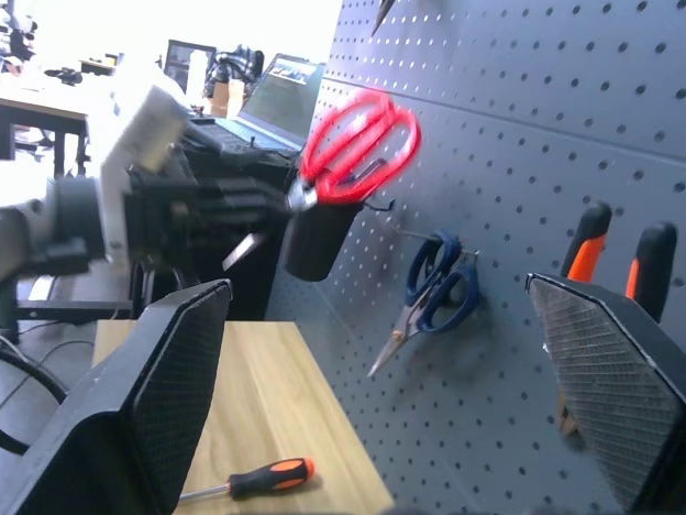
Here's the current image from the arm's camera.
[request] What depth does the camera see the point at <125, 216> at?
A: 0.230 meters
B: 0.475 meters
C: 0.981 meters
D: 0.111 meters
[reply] A
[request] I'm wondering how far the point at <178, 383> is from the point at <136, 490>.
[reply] 0.017 meters
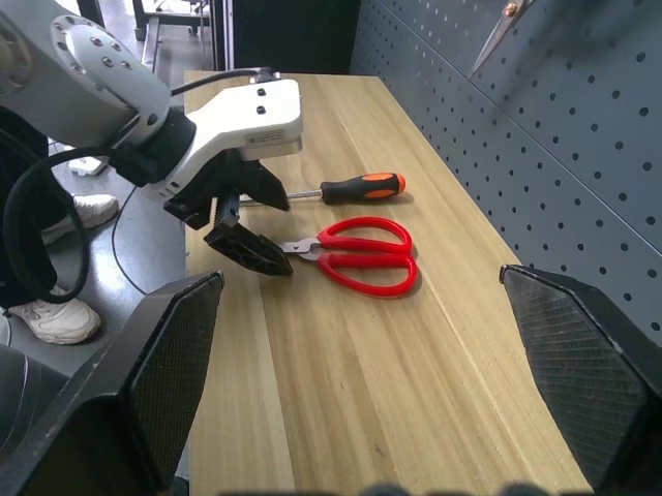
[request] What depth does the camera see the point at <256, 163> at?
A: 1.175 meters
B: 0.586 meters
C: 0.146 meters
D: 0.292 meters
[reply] D
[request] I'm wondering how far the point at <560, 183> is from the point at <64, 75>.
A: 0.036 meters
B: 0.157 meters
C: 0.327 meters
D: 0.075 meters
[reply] C
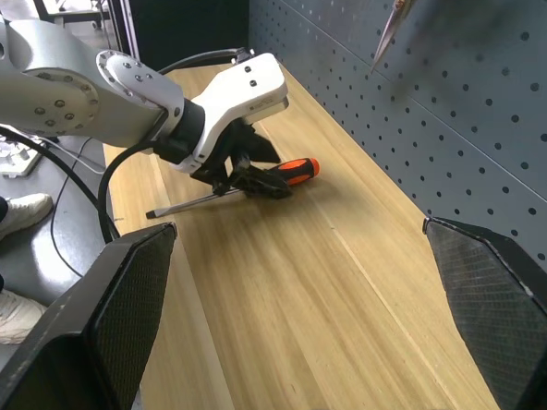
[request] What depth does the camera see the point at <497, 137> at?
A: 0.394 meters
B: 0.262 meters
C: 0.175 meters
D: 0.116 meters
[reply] B
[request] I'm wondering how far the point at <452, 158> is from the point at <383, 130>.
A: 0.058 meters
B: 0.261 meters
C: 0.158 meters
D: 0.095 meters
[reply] D
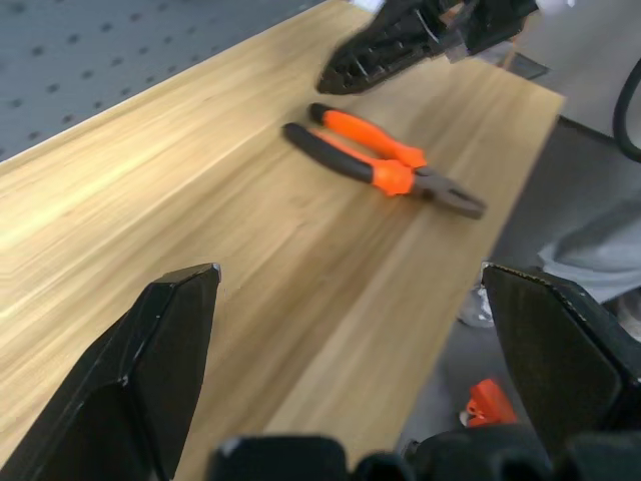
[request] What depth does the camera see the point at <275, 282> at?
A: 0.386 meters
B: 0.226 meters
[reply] B
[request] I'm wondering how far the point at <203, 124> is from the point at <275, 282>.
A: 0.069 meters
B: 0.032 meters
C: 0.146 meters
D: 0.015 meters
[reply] C
